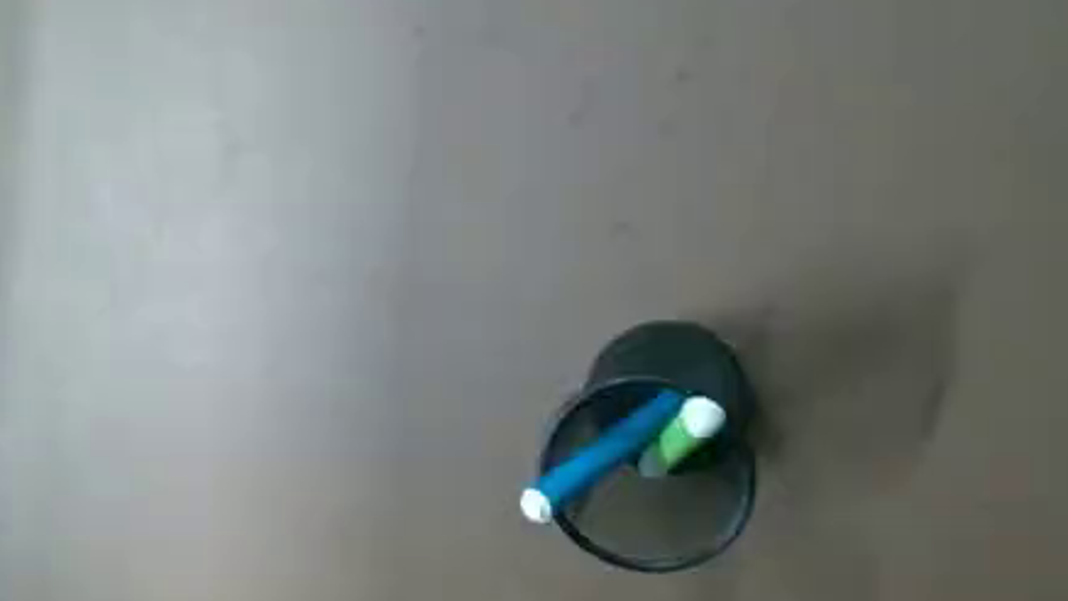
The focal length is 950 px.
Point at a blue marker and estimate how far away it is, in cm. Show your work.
Position in the image: (641, 428)
Edges: (527, 514), (680, 396)
Size in the image = √((680 − 527)² + (514 − 396)²) = 193 px
True size ≈ 7.8 cm
Depth = focal length × true size / size in the image = 950 × 7.8 / 193 = 38.4 cm
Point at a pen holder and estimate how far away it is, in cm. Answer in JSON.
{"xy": [673, 528], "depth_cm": 44.8}
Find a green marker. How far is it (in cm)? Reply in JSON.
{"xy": [702, 416], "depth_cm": 35.6}
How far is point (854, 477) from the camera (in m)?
0.46
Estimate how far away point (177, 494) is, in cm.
59.0
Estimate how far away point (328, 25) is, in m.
0.46
